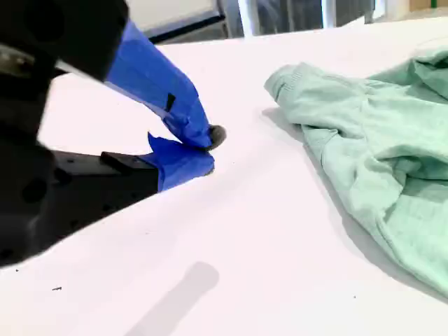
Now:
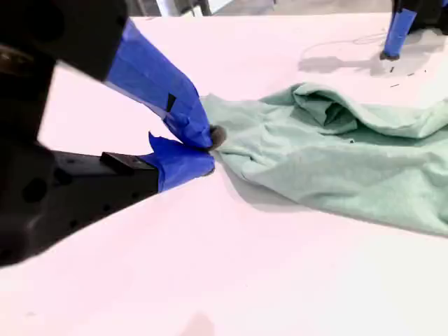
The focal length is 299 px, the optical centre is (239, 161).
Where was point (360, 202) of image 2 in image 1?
out of view
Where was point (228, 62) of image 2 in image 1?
[321, 58]
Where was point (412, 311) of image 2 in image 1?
out of view
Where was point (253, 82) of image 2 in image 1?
[350, 71]
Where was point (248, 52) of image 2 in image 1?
[347, 49]
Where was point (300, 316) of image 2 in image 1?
out of view
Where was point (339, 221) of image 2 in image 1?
out of view
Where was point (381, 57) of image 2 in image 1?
out of view
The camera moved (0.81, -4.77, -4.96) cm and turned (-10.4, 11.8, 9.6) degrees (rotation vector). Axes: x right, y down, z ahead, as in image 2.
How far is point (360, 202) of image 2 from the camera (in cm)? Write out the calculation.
Match in image 1: out of view, so can't triangulate
Estimated depth ≈ 16.0 cm
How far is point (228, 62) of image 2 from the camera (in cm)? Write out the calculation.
Match in image 1: (321, 58)
Lens distortion: too large to triangulate
Estimated depth ≈ 31.4 cm
